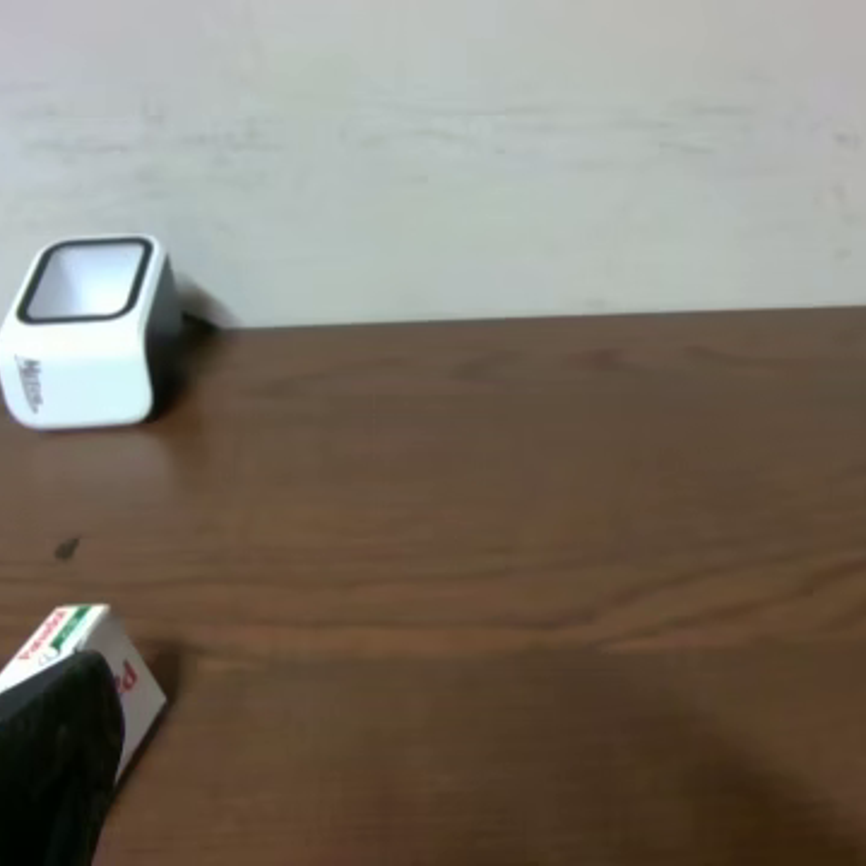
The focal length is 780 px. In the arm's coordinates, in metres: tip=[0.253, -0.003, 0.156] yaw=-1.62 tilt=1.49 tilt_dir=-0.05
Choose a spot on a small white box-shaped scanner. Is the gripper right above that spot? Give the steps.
Small white box-shaped scanner: at (90, 325)
Going straight down, the gripper lands: below the image
Offset right in the image ≈ -0.248 m
Offset up in the image ≈ 0.365 m
Image right, in the arm's axes = (cos(yaw), sin(yaw)) = (cos(-1.62), sin(-1.62)) = (-0.049, -0.999)
Image up, in the arm's axes = (-sin(yaw), cos(yaw)) = (0.999, -0.049)
Move = offset right · image right + offset up · image up = -0.248 · (-0.049, -0.999) + 0.365 · (0.999, -0.049) = (0.377, 0.230) m
Target = tip + move = (0.253, -0.003) + (0.377, 0.230) = (0.630, 0.227) m
Length of the move = √(0.377² + 0.230²) = 0.442 m
Lined up (within 0.02 m)? 0.442 ≥ 0.02, so no
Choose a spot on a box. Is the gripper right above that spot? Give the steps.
Box: at (80, 626)
Going straight down, the gripper lands: below the image
Offset right in the image ≈ -0.147 m
Offset up in the image ≈ 0.131 m
Image right, in the arm's axes = (cos(yaw), sin(yaw)) = (cos(-1.62), sin(-1.62)) = (-0.049, -0.999)
Image up, in the arm's axes = (-sin(yaw), cos(yaw)) = (0.999, -0.049)
Move = offset right · image right + offset up · image up = -0.147 · (-0.049, -0.999) + 0.131 · (0.999, -0.049) = (0.138, 0.140) m
Target = tip + move = (0.253, -0.003) + (0.138, 0.140) = (0.391, 0.137) m
Length of the move = √(0.138² + 0.140²) = 0.197 m
Lined up (within 0.02 m)? 0.197 ≥ 0.02, so no
